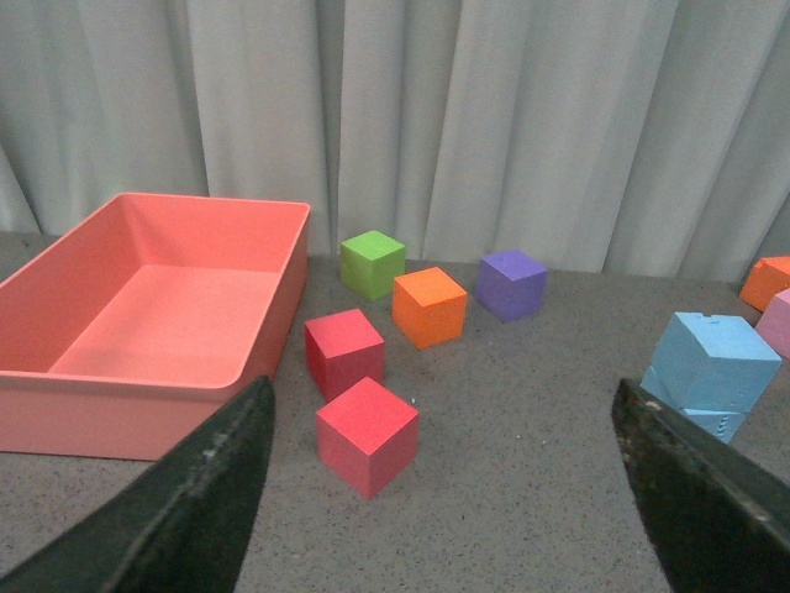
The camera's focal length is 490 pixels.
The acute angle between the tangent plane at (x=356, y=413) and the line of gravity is 88°.
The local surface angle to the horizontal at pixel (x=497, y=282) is 89°.
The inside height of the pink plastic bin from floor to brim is 0.099 m.
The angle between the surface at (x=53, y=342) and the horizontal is 90°.
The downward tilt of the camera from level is 32°.
